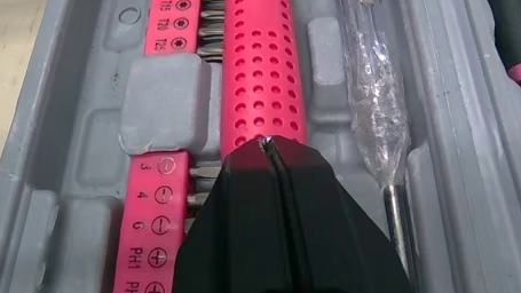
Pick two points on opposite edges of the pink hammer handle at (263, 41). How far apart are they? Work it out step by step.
Real size ≈ 2.1 cm
Opposite edges: (223, 41), (294, 41)
Size in the image = 294 − 223 = 71 px
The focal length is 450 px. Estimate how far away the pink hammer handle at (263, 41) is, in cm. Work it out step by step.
Distance = focal length × real size ÷ size in the image = 450 × 2.1 ÷ 71 = 13.3 cm
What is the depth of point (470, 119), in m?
0.116
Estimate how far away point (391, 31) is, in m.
0.137
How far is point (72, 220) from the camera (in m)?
0.123
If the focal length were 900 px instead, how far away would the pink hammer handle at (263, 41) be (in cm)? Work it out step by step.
Distance = focal length × real size ÷ size in the image = 900 × 2.1 ÷ 71 = 26.6 cm
